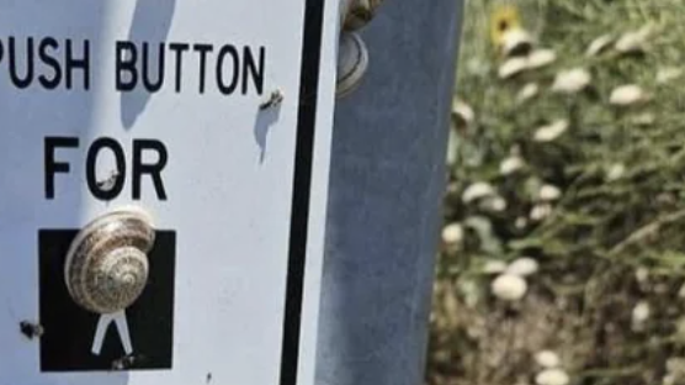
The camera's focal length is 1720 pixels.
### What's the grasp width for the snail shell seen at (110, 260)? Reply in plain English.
Around 2.2 centimetres, I'd say.

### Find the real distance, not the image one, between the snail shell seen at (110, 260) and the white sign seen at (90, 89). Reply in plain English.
Best guess: 4.5 centimetres.

